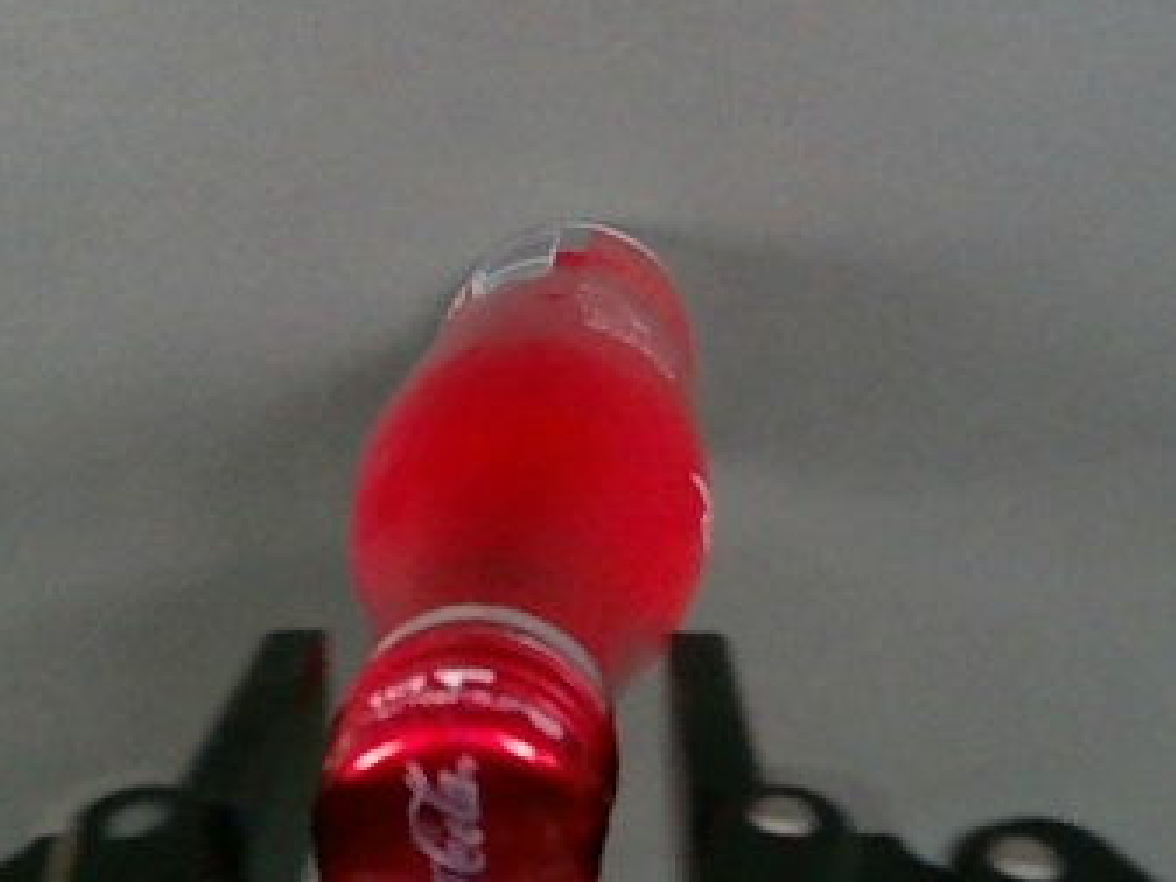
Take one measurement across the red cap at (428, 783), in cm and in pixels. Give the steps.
Physical size ≈ 2.5 cm
Opposite edges: (327, 758), (602, 826)
Size in the image = √((602 - 327)² + (826 - 758)²) = 283 px
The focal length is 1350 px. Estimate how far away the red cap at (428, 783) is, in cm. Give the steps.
Distance from the camera = focal length × physical size / size in the image = 1350 × 2.5 / 283 = 11.9 cm
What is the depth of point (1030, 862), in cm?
9.8
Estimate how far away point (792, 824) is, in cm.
10.4
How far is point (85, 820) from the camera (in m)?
0.106
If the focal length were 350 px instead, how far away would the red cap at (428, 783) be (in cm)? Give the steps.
Distance from the camera = focal length × physical size / size in the image = 350 × 2.5 / 283 = 3.1 cm
